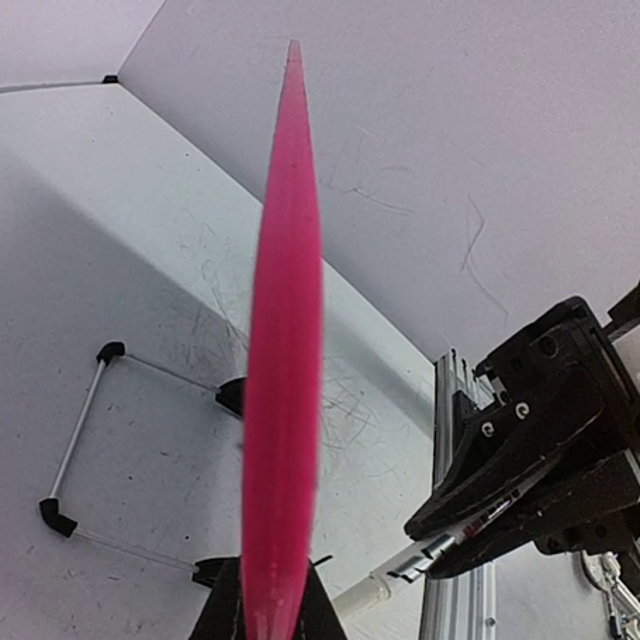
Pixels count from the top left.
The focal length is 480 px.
[INFO] shift to point the gripper at the pink blade seen at 282,407: right 0.00m / up 0.06m
[INFO] measured depth of the pink blade seen at 282,407: 0.05m
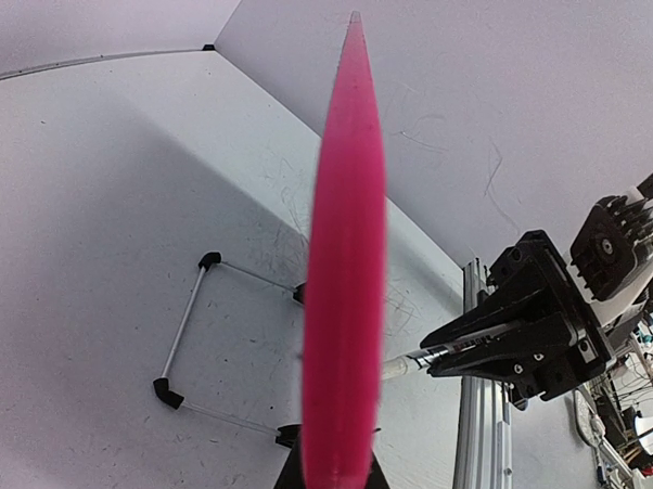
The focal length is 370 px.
[INFO] shift to point the gripper at the pink blade seen at 342,351: right 0.00m / up 0.05m
[INFO] measured depth of the pink blade seen at 342,351: 0.06m
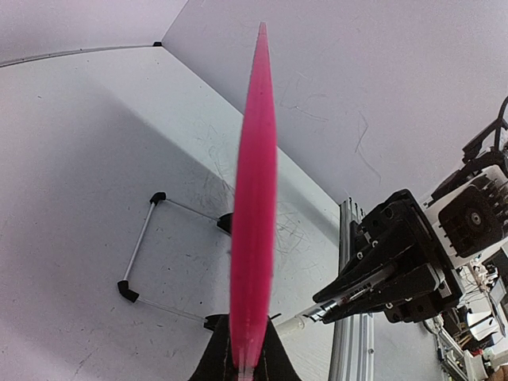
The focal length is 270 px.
[INFO] shift to point the gripper at the pink blade seen at 256,172: right 0.00m / up 0.07m
[INFO] measured depth of the pink blade seen at 256,172: 0.05m
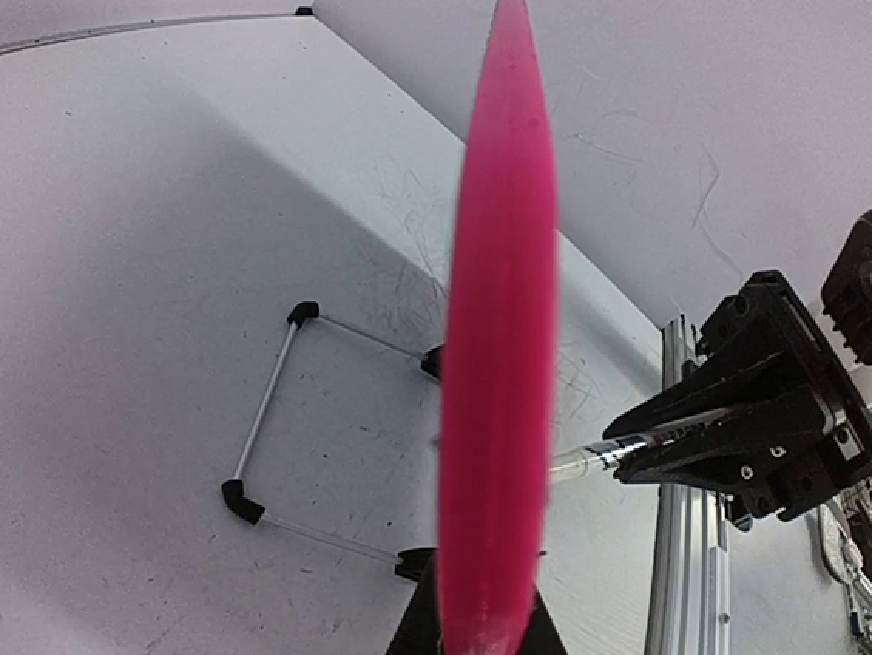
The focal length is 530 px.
[INFO] shift to point the gripper at the pink blade seen at 499,357: right 0.00m / up 0.06m
[INFO] measured depth of the pink blade seen at 499,357: 0.06m
